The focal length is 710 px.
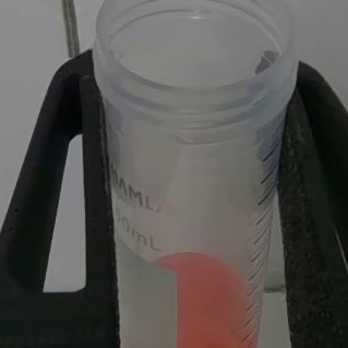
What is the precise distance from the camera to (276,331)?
0.376 meters

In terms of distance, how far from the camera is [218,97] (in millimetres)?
105

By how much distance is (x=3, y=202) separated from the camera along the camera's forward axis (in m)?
0.346

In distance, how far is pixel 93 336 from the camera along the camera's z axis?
0.247 ft

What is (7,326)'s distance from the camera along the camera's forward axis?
0.250ft

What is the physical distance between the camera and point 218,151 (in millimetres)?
112

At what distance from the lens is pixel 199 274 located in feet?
0.426

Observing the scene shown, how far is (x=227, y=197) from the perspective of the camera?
0.391ft
